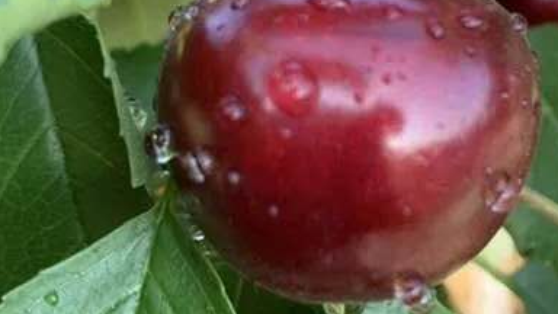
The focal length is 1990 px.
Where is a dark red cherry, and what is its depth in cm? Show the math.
Location: (348, 128)
Edges: (159, 117), (534, 140)
Apparent size = √((534 - 159)² + (140 - 117)²) = 376 px
Actual size ≈ 2.7 cm
Depth = focal length · actual size / apparent size = 1990 · 2.7 / 376 = 14.3 cm
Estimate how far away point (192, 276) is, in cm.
15.2
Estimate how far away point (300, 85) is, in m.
0.14
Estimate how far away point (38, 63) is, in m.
0.16
